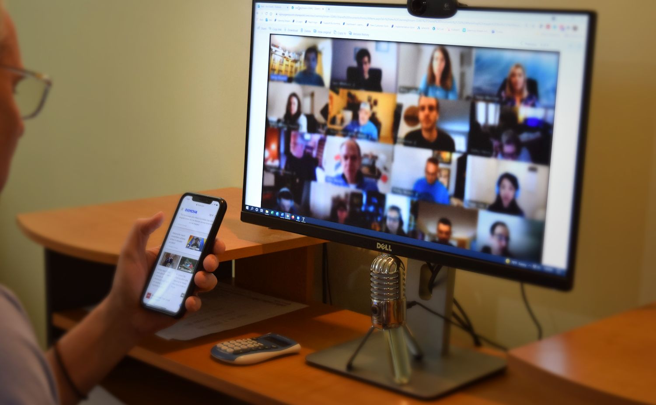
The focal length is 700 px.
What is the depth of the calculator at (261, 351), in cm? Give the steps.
Opposite edges: (212, 357), (296, 342)
True span parallel to the image plane ≈ 11.6 cm
Span in the image = √((296 - 212)² + (357 - 342)²) = 85 px
Depth = focal length × true span / span in the image = 700 × 11.6 / 85 = 95.5 cm
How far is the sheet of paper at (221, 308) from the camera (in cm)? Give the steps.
Opposite edges: (155, 334), (289, 300)
True span parallel to the image plane ≈ 22.4 cm
Span in the image = √((289 - 155)² + (334 - 300)²) = 138 px
Depth = focal length × true span / span in the image = 700 × 22.4 / 138 = 113.6 cm
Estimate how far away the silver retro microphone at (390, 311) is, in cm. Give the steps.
Opposite edges: (386, 253), (395, 383)
True span parallel to the image plane ≈ 16.9 cm
Span in the image = √((395 - 386)² + (383 - 253)²) = 130 px
Depth = focal length × true span / span in the image = 700 × 16.9 / 130 = 91.0 cm
